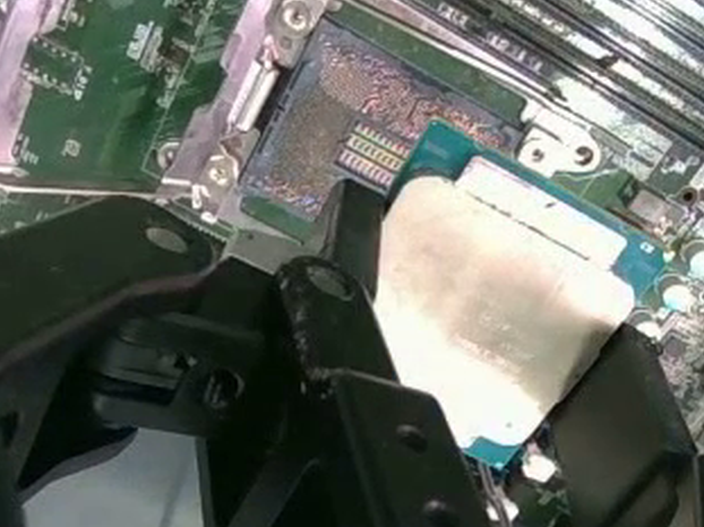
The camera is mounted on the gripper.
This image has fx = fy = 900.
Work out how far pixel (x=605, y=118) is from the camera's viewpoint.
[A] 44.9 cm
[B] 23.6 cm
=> [B]
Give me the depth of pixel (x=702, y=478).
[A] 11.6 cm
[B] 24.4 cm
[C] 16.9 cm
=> [A]
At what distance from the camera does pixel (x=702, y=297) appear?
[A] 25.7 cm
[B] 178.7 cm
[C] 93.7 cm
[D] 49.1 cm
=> [A]
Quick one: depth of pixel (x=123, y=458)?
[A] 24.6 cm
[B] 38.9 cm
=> [A]
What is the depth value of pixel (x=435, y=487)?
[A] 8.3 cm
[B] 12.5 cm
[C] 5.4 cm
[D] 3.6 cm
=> [A]
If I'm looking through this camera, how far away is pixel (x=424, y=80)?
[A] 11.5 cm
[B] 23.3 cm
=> [B]
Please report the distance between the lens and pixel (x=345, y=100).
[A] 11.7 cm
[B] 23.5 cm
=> [B]
